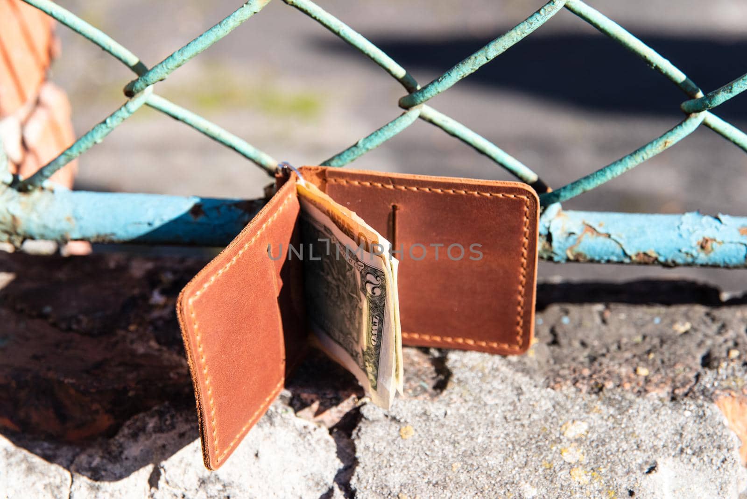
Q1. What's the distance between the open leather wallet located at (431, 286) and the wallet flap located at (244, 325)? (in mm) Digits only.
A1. 91

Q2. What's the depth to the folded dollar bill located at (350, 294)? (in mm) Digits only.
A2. 423

